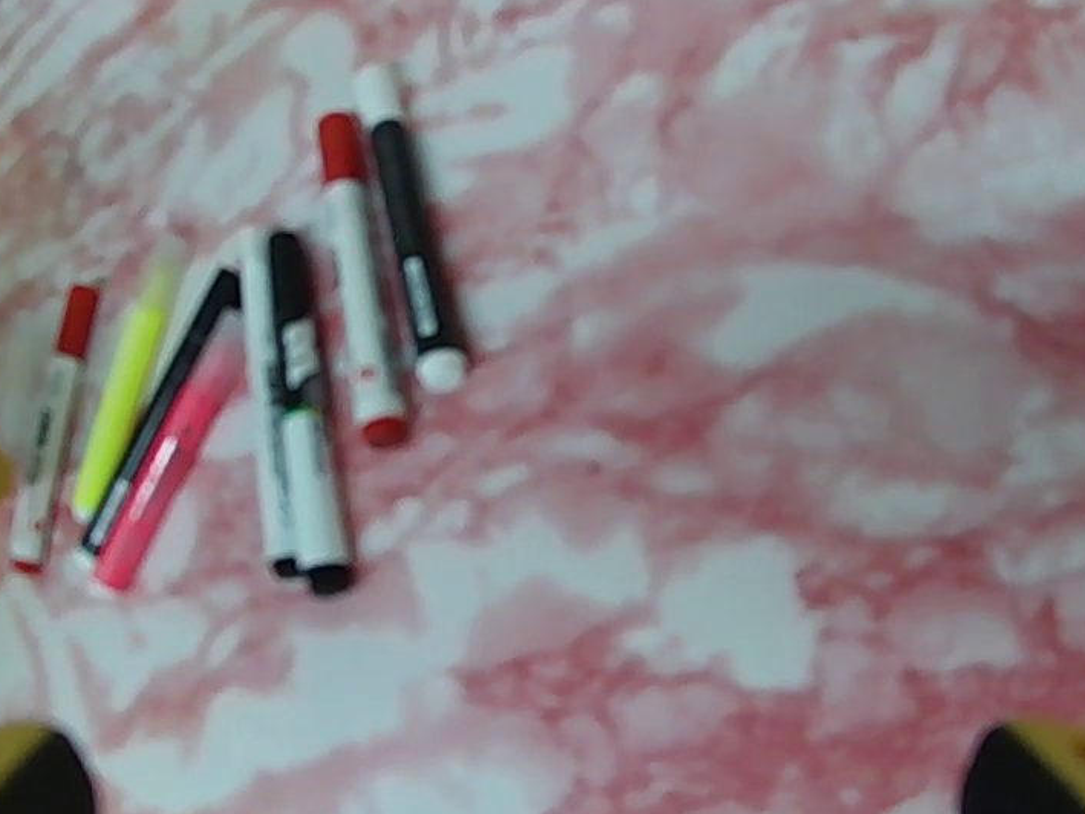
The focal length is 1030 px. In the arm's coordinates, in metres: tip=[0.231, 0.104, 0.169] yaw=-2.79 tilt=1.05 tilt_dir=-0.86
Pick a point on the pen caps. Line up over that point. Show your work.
Pen caps: at (346, 156)
Going straight down, the gripper lands at: (901, 774)
Error right in the picture ≈ -0.175 m
Error up in the picture ≈ 0.231 m
Picture right, in the arm's axes = (cos(yaw), sin(yaw)) = (cos(-2.79), sin(-2.79)) = (-0.939, -0.344)
Picture up, in the arm's axes = (-sin(yaw), cos(yaw)) = (0.344, -0.939)
Move = error right · picture right + error up · picture up = -0.175 · (-0.939, -0.344) + 0.231 · (0.344, -0.939) = (0.244, -0.157) m
Goal = tip + move = (0.231, 0.104) + (0.244, -0.157) = (0.475, -0.053) m
Length of the move = √(0.244² + (-0.157)²) = 0.290 m
Lined up before moving (within 0.02 m)? 0.290 ≥ 0.02, so no
